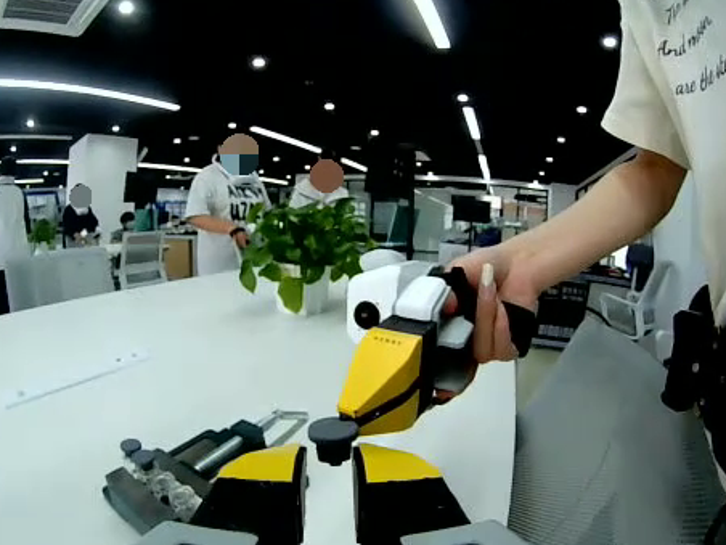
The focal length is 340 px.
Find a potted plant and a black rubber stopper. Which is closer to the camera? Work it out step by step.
Potted plant: at (301, 248), depth ≈ 81.2 cm
Black rubber stopper: at (333, 433), depth ≈ 12.0 cm
Depths: 12.0 < 81.2
Closer: black rubber stopper
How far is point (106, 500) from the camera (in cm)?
22.3
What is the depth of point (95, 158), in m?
3.504
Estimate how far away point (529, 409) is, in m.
0.378
